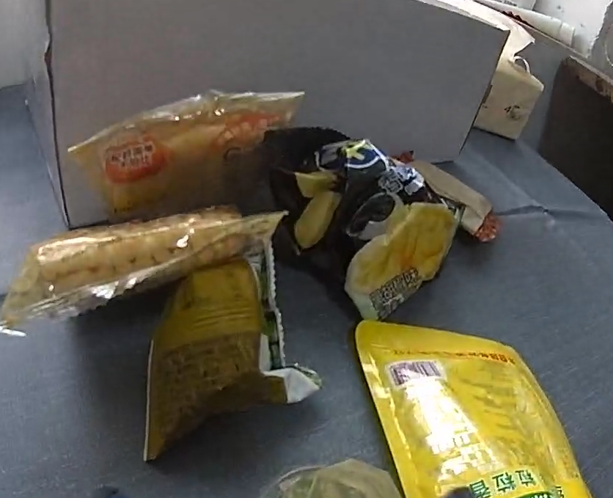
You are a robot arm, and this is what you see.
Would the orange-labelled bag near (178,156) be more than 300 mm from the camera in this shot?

No

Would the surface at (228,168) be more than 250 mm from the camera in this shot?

No

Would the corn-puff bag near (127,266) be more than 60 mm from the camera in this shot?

Yes

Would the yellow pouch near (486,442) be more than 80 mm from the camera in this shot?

Yes

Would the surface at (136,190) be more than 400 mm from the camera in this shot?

No

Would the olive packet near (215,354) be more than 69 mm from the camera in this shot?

Yes

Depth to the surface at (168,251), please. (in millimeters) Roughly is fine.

123

